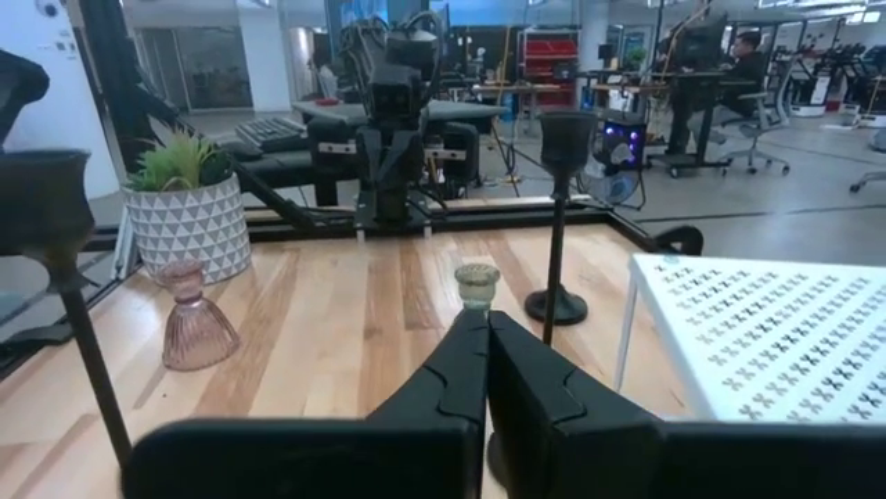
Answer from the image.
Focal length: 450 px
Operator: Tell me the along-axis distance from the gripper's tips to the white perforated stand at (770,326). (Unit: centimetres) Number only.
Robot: 9.8
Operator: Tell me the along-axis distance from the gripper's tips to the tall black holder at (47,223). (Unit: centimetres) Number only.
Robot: 3.9
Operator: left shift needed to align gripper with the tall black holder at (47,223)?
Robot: yep
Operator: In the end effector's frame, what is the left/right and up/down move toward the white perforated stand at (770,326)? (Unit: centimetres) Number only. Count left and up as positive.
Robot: -15.0, -5.6
